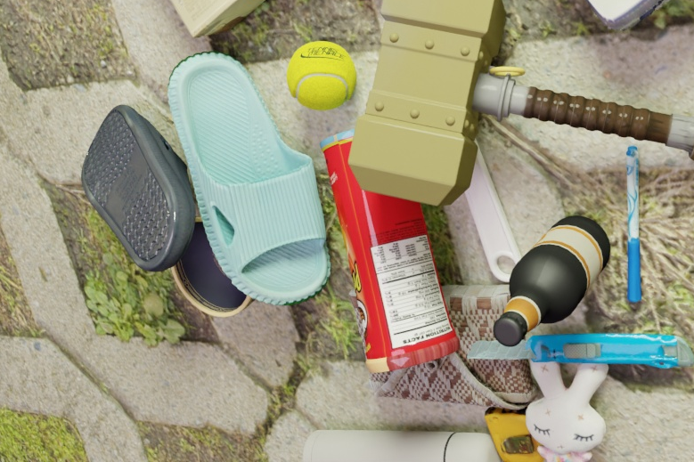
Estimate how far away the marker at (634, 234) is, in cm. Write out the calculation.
Edge pixels: (633, 145), (634, 303)
Real size across the view ≈ 13.7 cm
Size in the image = √((634 − 633)² + (303 − 145)²) = 158 px
Focal length ≈ 820 px
Distance = focal length × real size / size in the image = 820 × 13.7 / 158 = 71.1 cm
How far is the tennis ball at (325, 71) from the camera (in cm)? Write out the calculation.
Edge pixels: (286, 75), (356, 75)
Real size across the view ≈ 6.7 cm
Size in the image = 356 − 286 = 70 px
Distance = focal length × real size / size in the image = 820 × 6.7 / 70 = 78.5 cm
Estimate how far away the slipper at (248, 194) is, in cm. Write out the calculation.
Edge pixels: (214, 52), (286, 304)
Real size across the view ≈ 26.3 cm
Size in the image = √((286 − 214)² + (304 − 52)²) = 262 px
Distance = focal length × real size / size in the image = 820 × 26.3 / 262 = 82.3 cm
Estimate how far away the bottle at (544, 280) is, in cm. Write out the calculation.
Edge pixels: (596, 221), (500, 342)
Real size across the view ≈ 12.6 cm
Size in the image = √((596 − 500)² + (342 − 221)²) = 154 px
Distance = focal length × real size / size in the image = 820 × 12.6 / 154 = 67.1 cm
